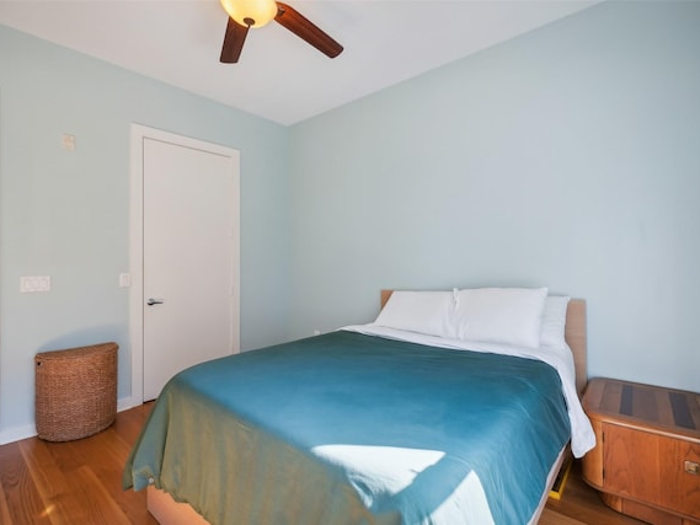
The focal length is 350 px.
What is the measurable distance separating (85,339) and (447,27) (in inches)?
131

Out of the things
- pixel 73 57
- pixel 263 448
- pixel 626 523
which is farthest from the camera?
pixel 73 57

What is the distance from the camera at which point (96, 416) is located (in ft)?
7.76

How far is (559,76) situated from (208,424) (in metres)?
2.69

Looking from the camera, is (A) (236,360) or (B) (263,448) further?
(A) (236,360)

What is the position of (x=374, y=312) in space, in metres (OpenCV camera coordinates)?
(0.23, 0.46, 3.17)

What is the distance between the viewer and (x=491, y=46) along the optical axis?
95.5 inches

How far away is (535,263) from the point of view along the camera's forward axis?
2229 mm

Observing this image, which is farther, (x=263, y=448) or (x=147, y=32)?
(x=147, y=32)

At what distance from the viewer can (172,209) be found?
3064mm

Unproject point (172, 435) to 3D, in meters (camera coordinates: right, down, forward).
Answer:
(-0.71, 0.70, 1.42)

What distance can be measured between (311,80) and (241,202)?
4.46ft

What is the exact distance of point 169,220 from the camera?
304cm

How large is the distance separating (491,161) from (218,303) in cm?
272

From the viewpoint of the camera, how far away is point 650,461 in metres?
1.40

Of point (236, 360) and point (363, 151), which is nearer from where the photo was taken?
point (236, 360)

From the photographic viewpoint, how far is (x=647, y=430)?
1.41 meters

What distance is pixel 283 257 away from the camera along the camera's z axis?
3967 millimetres

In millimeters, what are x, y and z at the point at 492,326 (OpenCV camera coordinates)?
(851, 380, 2026)

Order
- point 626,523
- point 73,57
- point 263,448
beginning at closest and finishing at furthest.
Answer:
point 263,448
point 626,523
point 73,57

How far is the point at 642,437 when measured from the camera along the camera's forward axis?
4.64 feet

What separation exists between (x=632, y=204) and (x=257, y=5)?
2.20 metres

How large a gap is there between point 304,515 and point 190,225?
2813 millimetres
